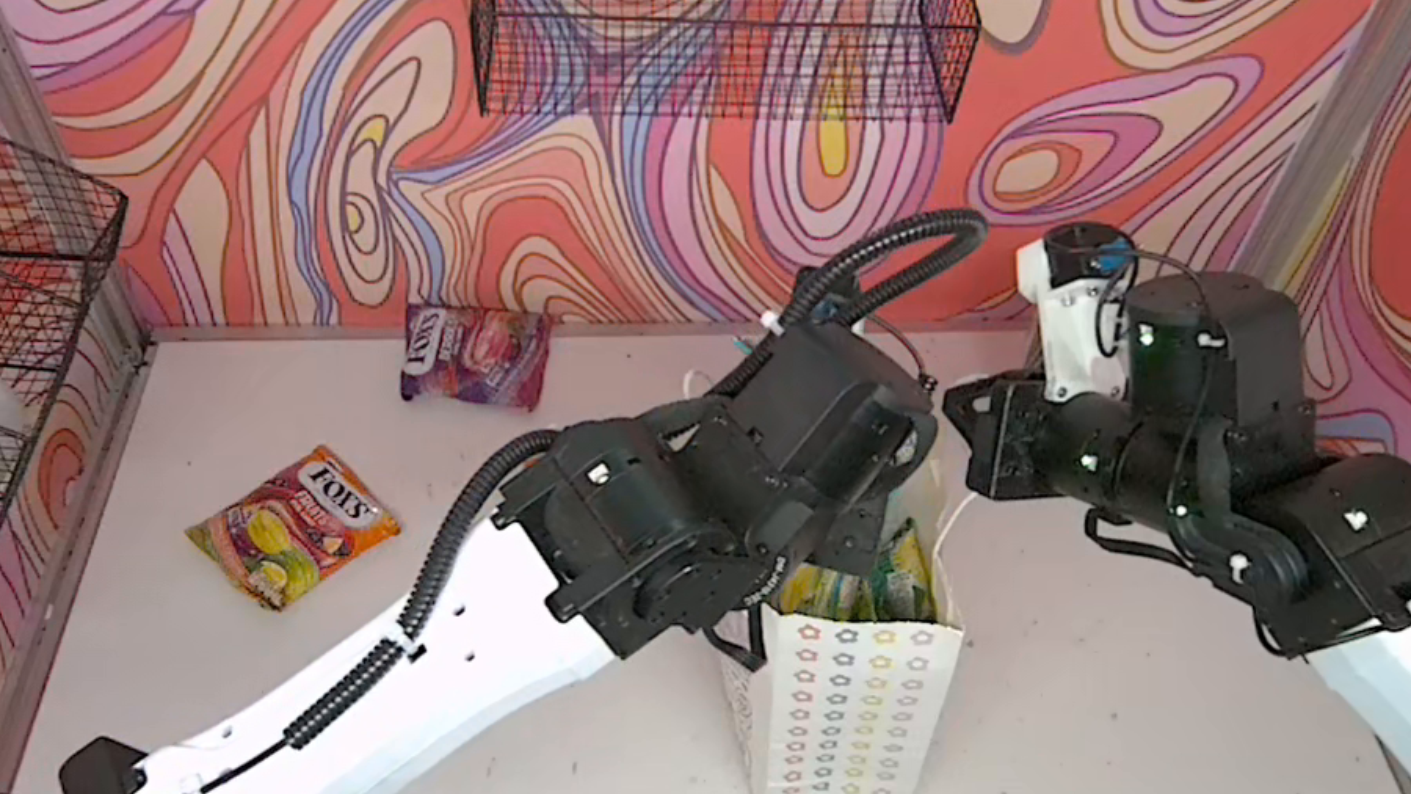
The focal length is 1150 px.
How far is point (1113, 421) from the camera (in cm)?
58.2
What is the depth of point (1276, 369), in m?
0.497
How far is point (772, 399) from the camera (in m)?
0.465
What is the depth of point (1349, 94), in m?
1.044
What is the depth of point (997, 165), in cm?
114.1
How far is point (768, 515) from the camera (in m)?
0.461
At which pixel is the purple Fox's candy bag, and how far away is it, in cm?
(508, 364), 117.5 cm
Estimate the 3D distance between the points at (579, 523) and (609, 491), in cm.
1.7
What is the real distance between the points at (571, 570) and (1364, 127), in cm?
100.3
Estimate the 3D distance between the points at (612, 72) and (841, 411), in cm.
69.6
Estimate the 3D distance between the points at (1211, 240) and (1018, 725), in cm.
59.5
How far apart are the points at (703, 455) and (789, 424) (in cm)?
4.2
